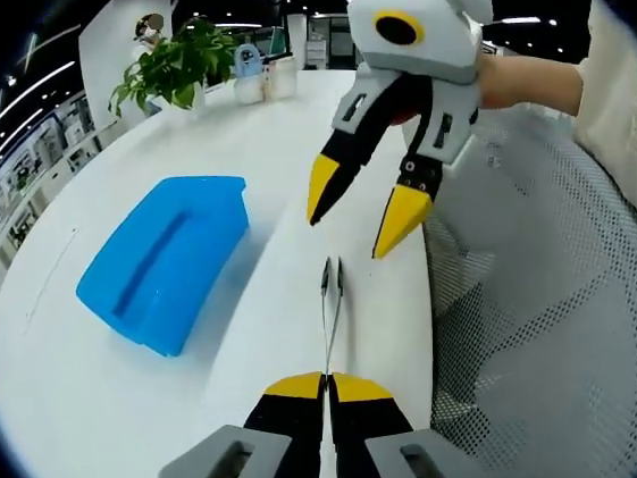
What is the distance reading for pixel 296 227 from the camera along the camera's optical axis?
23.9 cm

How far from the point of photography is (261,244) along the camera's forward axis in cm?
22.5

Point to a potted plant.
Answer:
(175, 69)

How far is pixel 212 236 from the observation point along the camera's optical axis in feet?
0.600

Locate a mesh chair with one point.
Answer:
(544, 303)

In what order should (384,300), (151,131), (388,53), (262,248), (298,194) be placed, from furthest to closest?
(151,131)
(298,194)
(262,248)
(384,300)
(388,53)

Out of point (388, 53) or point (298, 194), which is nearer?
point (388, 53)

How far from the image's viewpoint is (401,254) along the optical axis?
209 mm

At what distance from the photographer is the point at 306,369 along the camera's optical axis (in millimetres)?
143

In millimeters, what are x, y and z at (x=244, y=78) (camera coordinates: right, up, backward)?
(-225, 483, -577)

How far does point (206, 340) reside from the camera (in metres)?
0.159

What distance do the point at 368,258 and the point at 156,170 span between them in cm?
42.9

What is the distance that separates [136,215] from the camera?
0.651 ft

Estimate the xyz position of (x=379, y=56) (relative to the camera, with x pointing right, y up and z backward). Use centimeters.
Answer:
(3.8, 12.1, -11.9)

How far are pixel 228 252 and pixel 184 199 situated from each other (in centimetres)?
10.0

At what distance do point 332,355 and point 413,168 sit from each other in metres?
0.132

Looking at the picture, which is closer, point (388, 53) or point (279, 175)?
point (388, 53)

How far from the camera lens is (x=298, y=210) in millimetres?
258

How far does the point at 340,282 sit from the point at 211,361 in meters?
0.119
